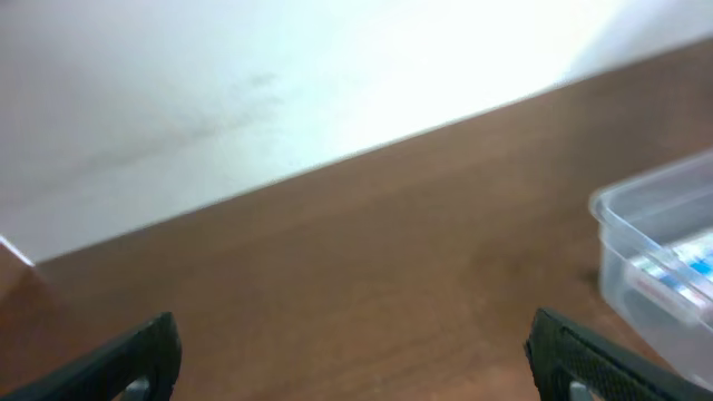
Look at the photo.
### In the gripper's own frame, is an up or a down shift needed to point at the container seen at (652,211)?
Down.

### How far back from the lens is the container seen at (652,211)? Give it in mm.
272 mm.

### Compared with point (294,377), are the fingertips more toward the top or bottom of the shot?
Top.

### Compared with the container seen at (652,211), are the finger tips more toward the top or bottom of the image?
Bottom.

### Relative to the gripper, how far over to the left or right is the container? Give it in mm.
225 mm right.

